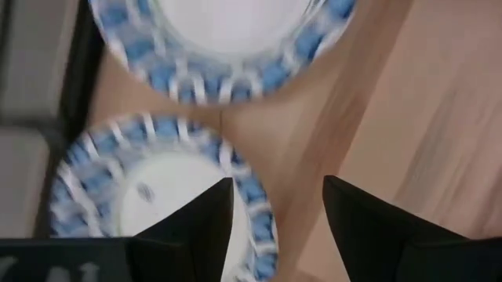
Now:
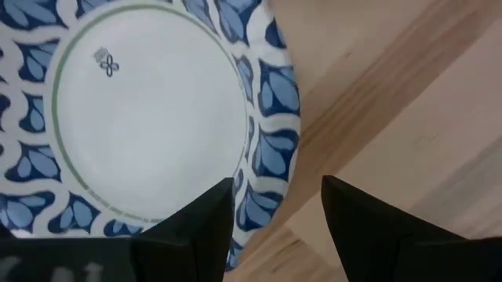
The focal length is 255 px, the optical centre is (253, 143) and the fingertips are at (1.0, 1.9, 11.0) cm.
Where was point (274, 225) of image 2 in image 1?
[290, 270]
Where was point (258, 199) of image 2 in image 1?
[261, 258]
